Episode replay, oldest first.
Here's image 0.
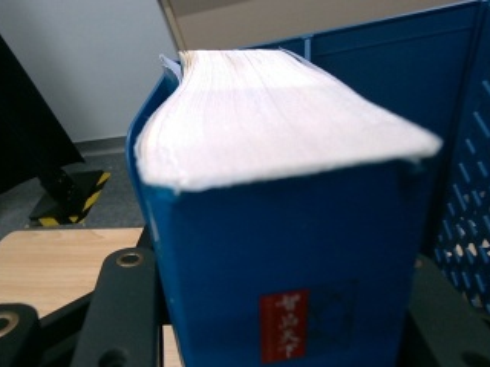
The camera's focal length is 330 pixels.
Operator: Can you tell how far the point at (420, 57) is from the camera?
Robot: Looks like 18.7 cm.
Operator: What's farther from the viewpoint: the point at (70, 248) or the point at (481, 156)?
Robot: The point at (70, 248).
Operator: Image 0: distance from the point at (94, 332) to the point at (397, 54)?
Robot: approx 19.6 cm
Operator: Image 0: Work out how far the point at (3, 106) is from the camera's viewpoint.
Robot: It's about 127.3 cm away.
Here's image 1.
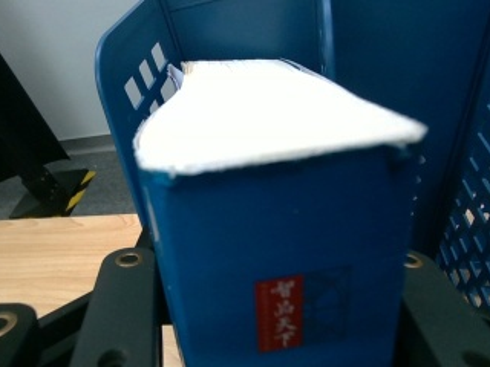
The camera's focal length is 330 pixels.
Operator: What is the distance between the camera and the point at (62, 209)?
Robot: I'd say 143.5 cm.
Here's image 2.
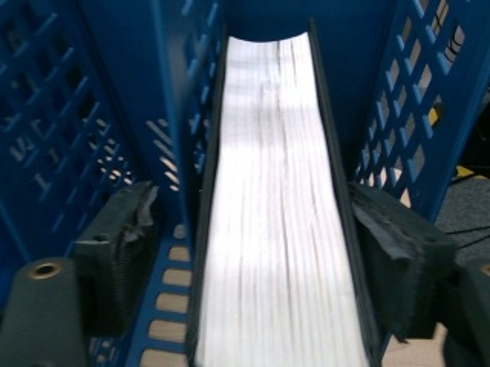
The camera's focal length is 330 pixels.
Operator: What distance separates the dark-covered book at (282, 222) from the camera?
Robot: 8.0 cm from the camera.
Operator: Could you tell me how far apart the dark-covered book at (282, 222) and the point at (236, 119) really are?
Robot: Somewhere around 4.6 cm.
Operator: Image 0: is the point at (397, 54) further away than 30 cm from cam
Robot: No.
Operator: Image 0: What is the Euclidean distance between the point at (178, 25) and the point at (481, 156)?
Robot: I'd say 132.3 cm.
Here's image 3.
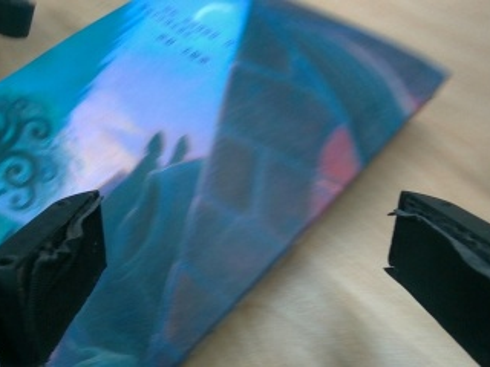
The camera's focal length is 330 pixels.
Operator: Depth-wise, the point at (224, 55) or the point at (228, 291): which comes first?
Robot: The point at (228, 291) is closer.
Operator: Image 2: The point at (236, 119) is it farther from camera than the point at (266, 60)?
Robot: No.
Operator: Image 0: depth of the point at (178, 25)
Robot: Maybe 128.9 cm.
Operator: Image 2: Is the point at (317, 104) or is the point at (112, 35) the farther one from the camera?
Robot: The point at (112, 35) is the more distant one.
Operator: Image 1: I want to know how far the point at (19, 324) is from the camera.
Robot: The camera is 6.0 cm from the point at (19, 324).
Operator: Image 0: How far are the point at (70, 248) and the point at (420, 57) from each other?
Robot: roughly 50.5 cm
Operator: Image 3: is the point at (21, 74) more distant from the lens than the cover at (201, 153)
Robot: Yes.
